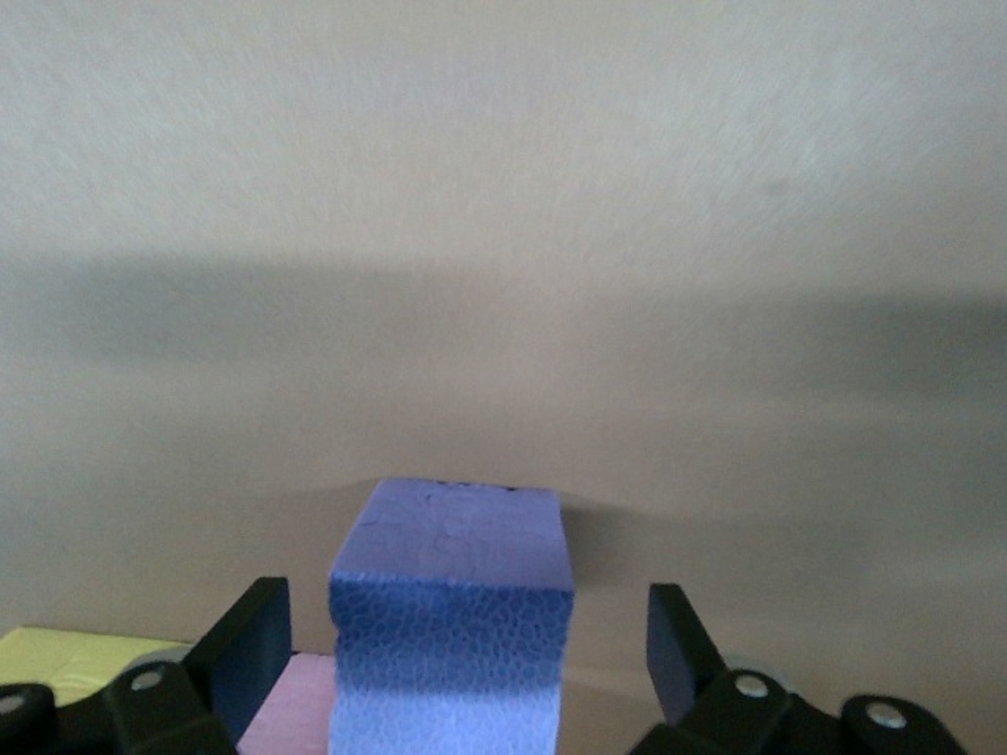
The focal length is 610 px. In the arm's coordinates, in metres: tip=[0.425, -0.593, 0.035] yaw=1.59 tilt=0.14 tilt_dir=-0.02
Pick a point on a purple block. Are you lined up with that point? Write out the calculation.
Purple block: at (452, 604)
Going straight down, the gripper lands at: (470, 614)
Error right in the picture ~ -0.003 m
Error up in the picture ~ 0.014 m
Picture right, in the arm's axes = (cos(yaw), sin(yaw)) = (cos(1.59), sin(1.59)) = (-0.019, 1.000)
Picture up, in the arm's axes = (-sin(yaw), cos(yaw)) = (-1.000, -0.019)
Move = error right * picture right + error up * picture up = -0.003 * (-0.019, 1.000) + 0.014 * (-1.000, -0.019) = (-0.014, -0.003) m
New position = tip + move = (0.425, -0.593) + (-0.014, -0.003) = (0.411, -0.596) m
Length of the move = sqrt((-0.014)**2 + (-0.003)**2) = 0.014 m
Lined up (within 0.02 m)? 0.014 < 0.02, so yes
